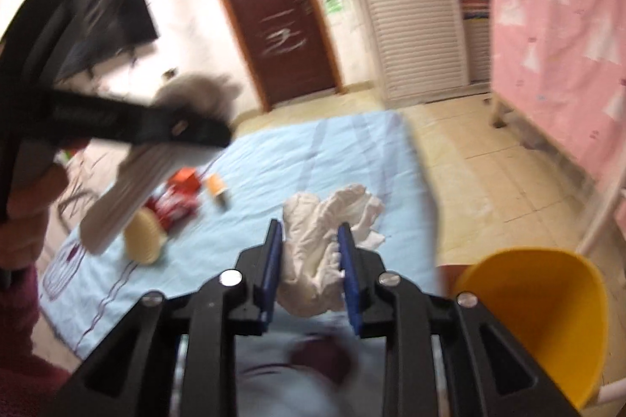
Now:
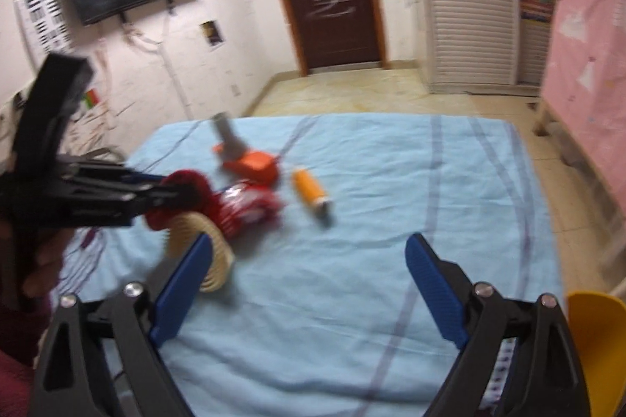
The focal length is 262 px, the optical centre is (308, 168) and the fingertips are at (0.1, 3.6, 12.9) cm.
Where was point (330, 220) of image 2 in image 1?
[227, 206]
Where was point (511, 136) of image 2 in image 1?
[390, 121]
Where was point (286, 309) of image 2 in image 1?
[192, 263]
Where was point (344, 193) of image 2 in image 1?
[241, 187]
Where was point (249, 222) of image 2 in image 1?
[176, 218]
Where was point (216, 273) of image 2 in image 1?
[153, 251]
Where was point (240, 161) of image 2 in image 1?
[173, 177]
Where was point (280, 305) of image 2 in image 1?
[189, 262]
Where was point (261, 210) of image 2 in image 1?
[183, 209]
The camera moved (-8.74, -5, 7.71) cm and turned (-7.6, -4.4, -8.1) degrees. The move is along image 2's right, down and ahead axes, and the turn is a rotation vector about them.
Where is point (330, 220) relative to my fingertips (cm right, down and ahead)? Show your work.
In image 1: (227, 206)
Lens distortion: small
Corrected for the turn = (227, 206) rotated by (7.6, 4.4, 8.1) degrees = (247, 161)
Shift in x = 247 - 330 = -83 px
Pixels from centre = 247 - 308 = -61 px
Depth = (focal length · move right - pixels from centre · move ahead) / shift = (262 · (-8.74) - (-61) · 7.71) / (-83) = (-2289.88 - (-470.31)) / (-83) = -1819.57 / (-83) = 21.9 cm
Right of the camera = (x - centre x) · depth / focal length = (330 - 308) · 21.9 / 262 = 1.8 cm
Down from the camera = (y - centre y) · depth / focal length = (220 - 168) · 21.9 / 262 = 4.3 cm
Offset = (right, down, depth) - fingertips = (1.8, 4.3, 21.9) - (0.1, 3.6, 12.9) = (1.7, 0.7, 9.0) cm
Between the fingers? no
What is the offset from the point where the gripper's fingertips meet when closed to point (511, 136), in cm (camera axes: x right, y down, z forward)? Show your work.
In image 1: (390, 121)
Lens distortion: too large to triangulate
Estimated depth ≈ 22.9 cm
Right of the camera ≈ 23.0 cm
Down from the camera ≈ -3.7 cm
Offset = (right, down, depth) - fingertips = (23.0, -3.7, 22.9) - (0.1, 3.6, 12.9) = (22.9, -7.3, 10.0) cm
Between the fingers? no
